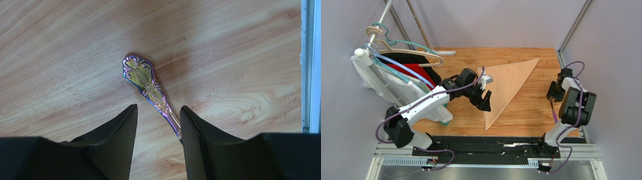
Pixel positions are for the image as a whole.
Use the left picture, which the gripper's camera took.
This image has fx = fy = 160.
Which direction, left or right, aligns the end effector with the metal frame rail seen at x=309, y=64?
Right.
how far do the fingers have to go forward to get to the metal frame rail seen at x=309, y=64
~24 mm.
